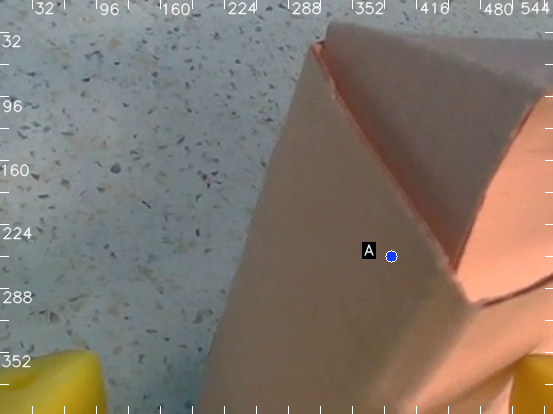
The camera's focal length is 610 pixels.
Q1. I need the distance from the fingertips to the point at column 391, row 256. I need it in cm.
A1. 3.5

